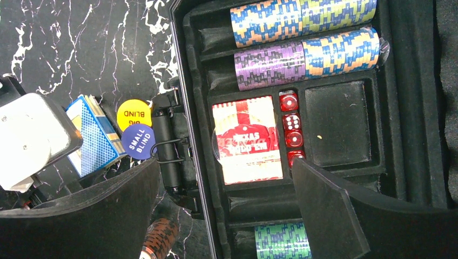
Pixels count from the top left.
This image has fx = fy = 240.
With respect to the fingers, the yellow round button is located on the left.
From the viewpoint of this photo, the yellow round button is 30 centimetres away.
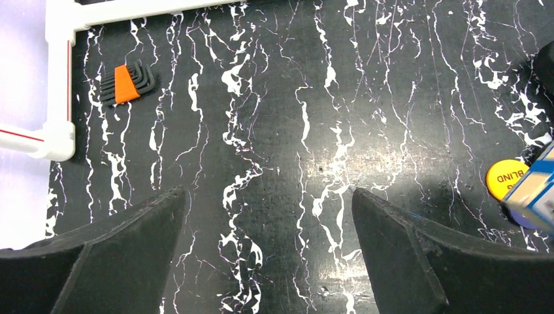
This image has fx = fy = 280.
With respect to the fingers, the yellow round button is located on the right.
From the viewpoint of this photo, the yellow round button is 31 centimetres away.
